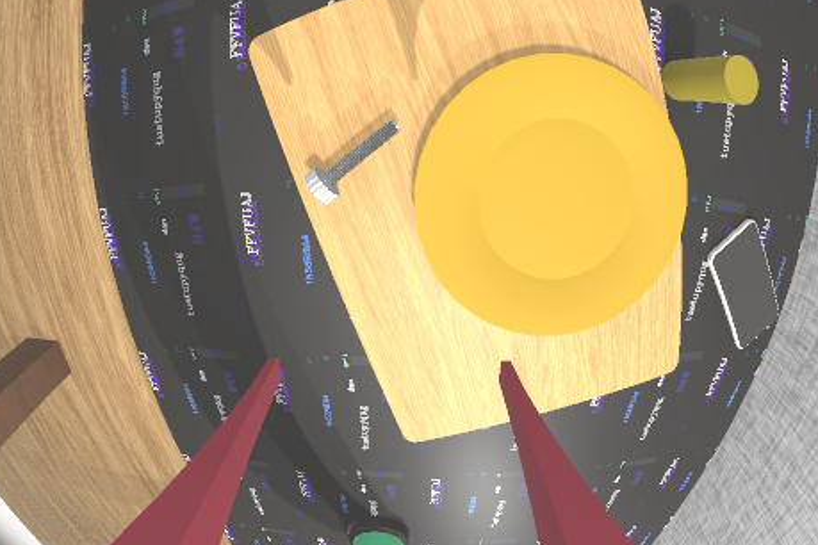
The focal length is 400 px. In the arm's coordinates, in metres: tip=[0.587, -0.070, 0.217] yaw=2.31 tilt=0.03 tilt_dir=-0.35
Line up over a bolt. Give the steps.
Bolt: at (327, 180)
Spot straight below the gripper: (408, 217)
Offset right in the picture ~ -0.059 m
Offset up in the picture ~ 0.033 m
Picture right, in the arm's axes = (cos(yaw), sin(yaw)) = (cos(2.31), sin(2.31)) = (-0.674, 0.739)
Picture up, in the arm's axes = (-sin(yaw), cos(yaw)) = (-0.739, -0.674)
Move = offset right * picture right + offset up * picture up = -0.059 * (-0.674, 0.739) + 0.033 * (-0.739, -0.674) = (0.015, -0.066) m
New position = tip + move = (0.587, -0.070) + (0.015, -0.066) = (0.602, -0.136) m
Distance to move = sqrt(0.015**2 + (-0.066)**2) = 0.068 m
Lined up before moving (within 0.02 m)? 0.068 >= 0.02, so no
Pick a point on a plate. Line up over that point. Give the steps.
Plate: at (549, 195)
Spot straight below the gripper: (408, 217)
Offset right in the picture ~ 0.111 m
Offset up in the picture ~ 0.024 m
Picture right, in the arm's axes = (cos(yaw), sin(yaw)) = (cos(2.31), sin(2.31)) = (-0.674, 0.739)
Picture up, in the arm's axes = (-sin(yaw), cos(yaw)) = (-0.739, -0.674)
Move = offset right * picture right + offset up * picture up = 0.111 * (-0.674, 0.739) + 0.024 * (-0.739, -0.674) = (-0.093, 0.066) m
New position = tip + move = (0.587, -0.070) + (-0.093, 0.066) = (0.494, -0.004) m
Distance to move = sqrt((-0.093)**2 + 0.066**2) = 0.114 m
Lined up before moving (within 0.02 m)? 0.114 >= 0.02, so no
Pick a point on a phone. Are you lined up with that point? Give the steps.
Phone: at (744, 282)
Spot straight below the gripper: (408, 217)
Offset right in the picture ~ 0.349 m
Offset up in the picture ~ -0.041 m
Picture right, in the arm's axes = (cos(yaw), sin(yaw)) = (cos(2.31), sin(2.31)) = (-0.674, 0.739)
Picture up, in the arm's axes = (-sin(yaw), cos(yaw)) = (-0.739, -0.674)
Move = offset right * picture right + offset up * picture up = 0.349 * (-0.674, 0.739) + (-0.041) * (-0.739, -0.674) = (-0.205, 0.286) m
New position = tip + move = (0.587, -0.070) + (-0.205, 0.286) = (0.382, 0.216) m
Distance to move = sqrt((-0.205)**2 + 0.286**2) = 0.352 m
Lined up (within 0.02 m)? 0.352 >= 0.02, so no
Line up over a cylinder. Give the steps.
Cylinder: at (711, 79)
Spot straight below the gripper: (408, 217)
Offset right in the picture ~ 0.208 m
Offset up in the picture ~ 0.132 m
Picture right, in the arm's axes = (cos(yaw), sin(yaw)) = (cos(2.31), sin(2.31)) = (-0.674, 0.739)
Picture up, in the arm's axes = (-sin(yaw), cos(yaw)) = (-0.739, -0.674)
Move = offset right * picture right + offset up * picture up = 0.208 * (-0.674, 0.739) + 0.132 * (-0.739, -0.674) = (-0.238, 0.065) m
New position = tip + move = (0.587, -0.070) + (-0.238, 0.065) = (0.349, -0.005) m
Distance to move = sqrt((-0.238)**2 + 0.065**2) = 0.247 m
Lined up before moving (within 0.02 m)? 0.247 >= 0.02, so no
